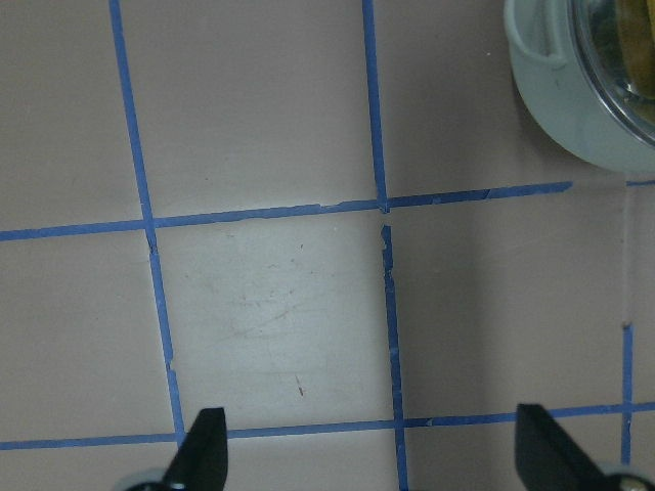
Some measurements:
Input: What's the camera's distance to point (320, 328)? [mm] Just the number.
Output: 490
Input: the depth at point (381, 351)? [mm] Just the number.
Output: 493
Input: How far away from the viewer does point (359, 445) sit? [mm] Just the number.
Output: 512
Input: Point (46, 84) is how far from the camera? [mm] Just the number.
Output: 454
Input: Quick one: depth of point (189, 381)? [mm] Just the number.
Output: 505
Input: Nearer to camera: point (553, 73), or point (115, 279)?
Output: point (553, 73)
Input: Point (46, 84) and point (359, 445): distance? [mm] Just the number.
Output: 479
